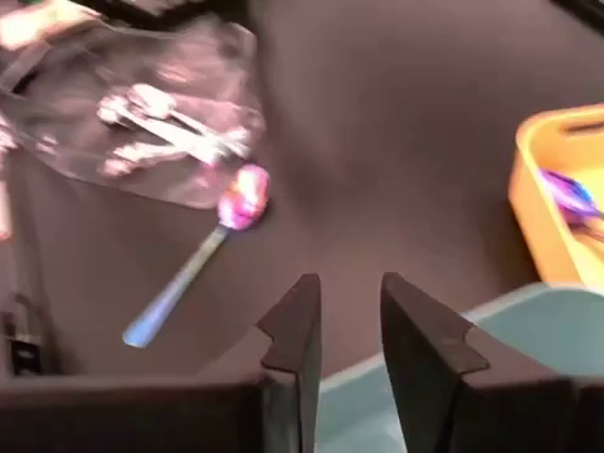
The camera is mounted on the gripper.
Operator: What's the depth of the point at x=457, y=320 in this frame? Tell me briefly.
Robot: Estimated at 75mm.
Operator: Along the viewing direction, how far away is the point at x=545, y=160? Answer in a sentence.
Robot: Its depth is about 379mm.
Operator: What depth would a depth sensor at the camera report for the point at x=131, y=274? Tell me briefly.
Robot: Maybe 424mm.
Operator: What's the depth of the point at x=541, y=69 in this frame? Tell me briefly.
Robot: Approximately 471mm.
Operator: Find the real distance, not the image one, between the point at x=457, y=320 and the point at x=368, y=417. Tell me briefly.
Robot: Straight line: 275mm.
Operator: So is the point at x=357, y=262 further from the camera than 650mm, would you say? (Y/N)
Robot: N
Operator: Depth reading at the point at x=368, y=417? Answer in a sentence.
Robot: The point at x=368, y=417 sits about 316mm away.
